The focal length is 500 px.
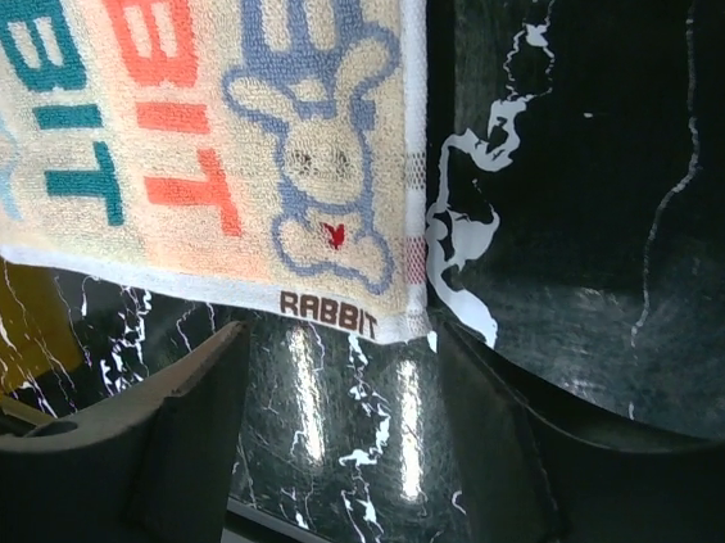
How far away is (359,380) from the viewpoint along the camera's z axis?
0.21 m

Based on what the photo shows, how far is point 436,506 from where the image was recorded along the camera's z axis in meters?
0.23

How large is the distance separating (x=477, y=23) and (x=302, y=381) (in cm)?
16.3

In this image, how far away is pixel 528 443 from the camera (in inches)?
3.08

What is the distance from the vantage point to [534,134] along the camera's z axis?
138 millimetres

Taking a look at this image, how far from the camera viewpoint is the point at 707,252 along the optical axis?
13.3cm

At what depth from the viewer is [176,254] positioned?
20.7 centimetres

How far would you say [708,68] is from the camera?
0.12 metres

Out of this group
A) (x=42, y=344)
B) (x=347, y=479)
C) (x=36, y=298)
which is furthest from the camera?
(x=42, y=344)

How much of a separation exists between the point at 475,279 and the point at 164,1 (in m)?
0.13

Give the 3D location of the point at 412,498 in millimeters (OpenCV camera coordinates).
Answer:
(23, 106, 236)

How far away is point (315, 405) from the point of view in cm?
23.4

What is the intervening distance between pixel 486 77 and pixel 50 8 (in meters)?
0.16

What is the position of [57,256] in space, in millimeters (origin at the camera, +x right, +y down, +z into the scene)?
(-148, -7, 237)

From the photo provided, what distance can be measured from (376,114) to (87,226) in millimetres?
147

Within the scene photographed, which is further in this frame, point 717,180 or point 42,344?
point 42,344

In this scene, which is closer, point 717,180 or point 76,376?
point 717,180

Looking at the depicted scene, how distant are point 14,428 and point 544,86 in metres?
0.49

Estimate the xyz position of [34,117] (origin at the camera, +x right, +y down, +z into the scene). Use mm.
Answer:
(-138, -65, 205)

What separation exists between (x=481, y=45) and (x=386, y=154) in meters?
0.04

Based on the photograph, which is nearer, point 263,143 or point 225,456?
point 225,456

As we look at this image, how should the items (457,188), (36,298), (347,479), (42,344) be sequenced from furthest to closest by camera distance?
(42,344) > (36,298) > (347,479) > (457,188)

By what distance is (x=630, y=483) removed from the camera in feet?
0.17
